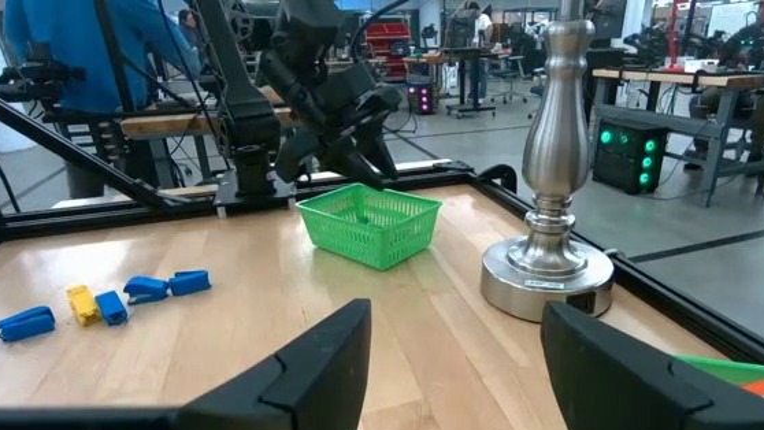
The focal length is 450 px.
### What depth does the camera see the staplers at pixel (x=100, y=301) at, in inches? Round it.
The staplers at pixel (x=100, y=301) sit about 17 inches away.

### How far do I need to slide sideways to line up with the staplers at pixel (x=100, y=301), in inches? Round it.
12 inches to the left, roughly.

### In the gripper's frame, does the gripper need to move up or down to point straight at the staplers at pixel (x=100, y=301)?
For pointing at the staplers at pixel (x=100, y=301), the required vertical shift in gripper coordinates is down.

